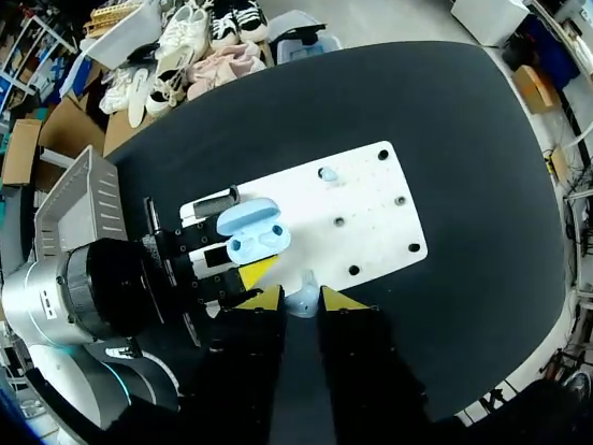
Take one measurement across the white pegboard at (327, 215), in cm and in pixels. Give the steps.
Real size ≈ 15.7 cm
Edges: (311, 162), (349, 286)
Size in pixels = sqrt((349 - 311)^2 + (286 - 162)^2) = 130 px
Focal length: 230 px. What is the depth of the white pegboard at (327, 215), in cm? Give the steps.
Depth = focal length * real size / size in pixels = 230 * 15.7 / 130 = 27.8 cm
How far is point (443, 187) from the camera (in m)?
0.269
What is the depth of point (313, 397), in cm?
24.0
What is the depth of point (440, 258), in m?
0.257
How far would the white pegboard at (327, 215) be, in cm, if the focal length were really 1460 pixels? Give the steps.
Depth = focal length * real size / size in pixels = 1460 * 15.7 / 130 = 176.3 cm
